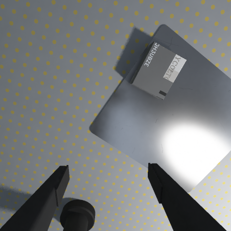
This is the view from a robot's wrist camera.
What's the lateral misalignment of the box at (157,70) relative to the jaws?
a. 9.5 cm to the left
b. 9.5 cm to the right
b
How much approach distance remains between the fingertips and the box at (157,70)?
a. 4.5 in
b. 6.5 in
b
